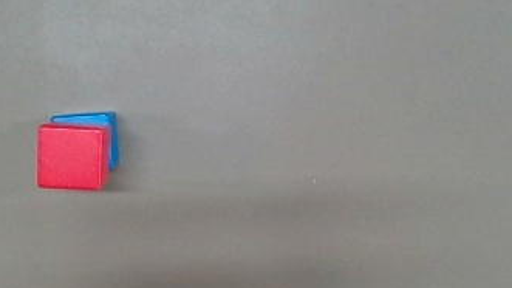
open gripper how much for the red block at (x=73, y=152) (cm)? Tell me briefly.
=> To grasp the red block at (x=73, y=152), the gripper must open about 5.4 cm.
